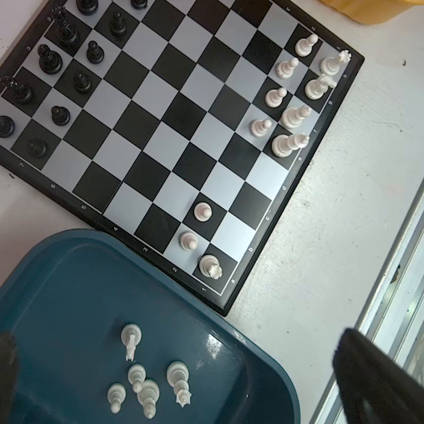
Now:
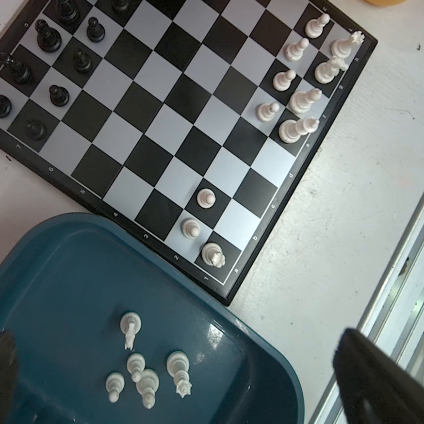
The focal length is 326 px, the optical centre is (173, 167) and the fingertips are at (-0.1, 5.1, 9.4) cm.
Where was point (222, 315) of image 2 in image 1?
[220, 325]
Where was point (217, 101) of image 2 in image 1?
[212, 118]
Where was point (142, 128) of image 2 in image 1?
[141, 145]
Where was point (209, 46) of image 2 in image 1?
[203, 65]
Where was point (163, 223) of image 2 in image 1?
[162, 237]
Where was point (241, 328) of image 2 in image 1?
[239, 338]
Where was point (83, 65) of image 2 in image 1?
[84, 86]
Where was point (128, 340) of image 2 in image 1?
[129, 351]
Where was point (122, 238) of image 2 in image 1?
[122, 252]
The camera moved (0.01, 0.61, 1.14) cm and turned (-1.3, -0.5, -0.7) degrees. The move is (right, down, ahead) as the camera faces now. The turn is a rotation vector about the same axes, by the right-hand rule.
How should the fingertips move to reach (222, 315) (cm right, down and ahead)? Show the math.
Same point in image 1: (220, 325)
Lens distortion: small
With the camera's turn undone = (220, 325) rotated by (1.3, 0.5, 0.7) degrees = (221, 317)
Disparity in y = 317 - 315 = 2 px, too small to triangulate
Estimated depth: about 23.8 cm
Right of the camera: about 3.6 cm
Down from the camera: about 10.1 cm
Offset = (right, down, depth) - fingertips = (3.6, 10.1, 23.8) - (-0.1, 5.1, 9.4) = (3.7, 5.0, 14.4) cm
Would closing now pinch that exact spot? no
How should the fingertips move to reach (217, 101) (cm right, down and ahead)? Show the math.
Same point in image 1: (212, 118)
Lens distortion: small, but non-square pixels can throw off triangulation
Estimated depth: about 29.7 cm
Right of the camera: about 4.0 cm
Down from the camera: about -5.6 cm
Offset = (right, down, depth) - fingertips = (4.0, -5.6, 29.7) - (-0.1, 5.1, 9.4) = (4.1, -10.7, 20.3) cm
Would closing now pinch that exact spot? no
